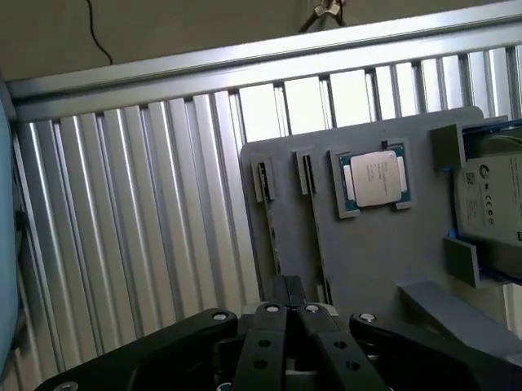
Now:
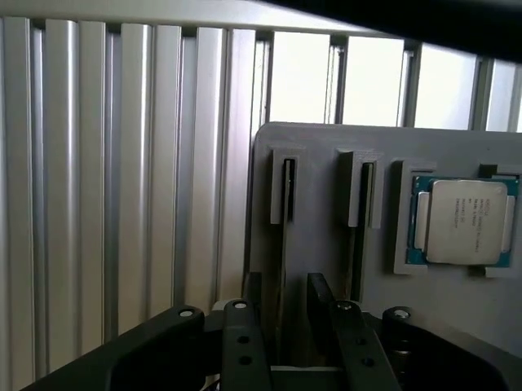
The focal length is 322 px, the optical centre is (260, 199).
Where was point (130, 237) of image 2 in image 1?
[177, 230]
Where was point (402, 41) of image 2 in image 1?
[317, 76]
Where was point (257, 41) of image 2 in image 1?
[230, 96]
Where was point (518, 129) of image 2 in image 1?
[402, 114]
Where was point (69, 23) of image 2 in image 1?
[117, 110]
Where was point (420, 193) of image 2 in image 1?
[344, 166]
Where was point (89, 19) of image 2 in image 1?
[128, 105]
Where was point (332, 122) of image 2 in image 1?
[287, 134]
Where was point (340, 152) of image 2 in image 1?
[293, 152]
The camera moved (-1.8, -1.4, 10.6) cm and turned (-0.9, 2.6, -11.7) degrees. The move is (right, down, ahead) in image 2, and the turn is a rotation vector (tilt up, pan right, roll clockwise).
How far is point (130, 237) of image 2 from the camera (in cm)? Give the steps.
In image 1: (177, 230)
Lens distortion: small
Corrected for the turn = (177, 230) rotated by (0.9, -2.6, 11.7) degrees = (157, 206)
Parallax in y = 206 - 237 = -31 px
Pixels from centre = 206 - 199 = 7 px
Depth = (focal length * move down - pixels from centre * move ahead) / parallax = (322 * (-1.4) - 7 * 10.6) / (-31) = (-450.8 - 74.2) / (-31) = -525 / (-31) = 16.9 cm
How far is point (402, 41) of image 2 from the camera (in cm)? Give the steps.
In image 1: (317, 76)
Lens distortion: small
Corrected for the turn = (317, 76) rotated by (0.9, -2.6, 11.7) degrees = (327, 84)
Parallax in x = 327 - 402 = -75 px
Pixels from centre = 327 - 260 = 67 px
Depth = (focal length * move right - pixels from centre * move ahead) / parallax = (322 * (-1.8) - 67 * 10.6) / (-75) = (-579.6 - 710.2) / (-75) = -1289.8 / (-75) = 17.2 cm
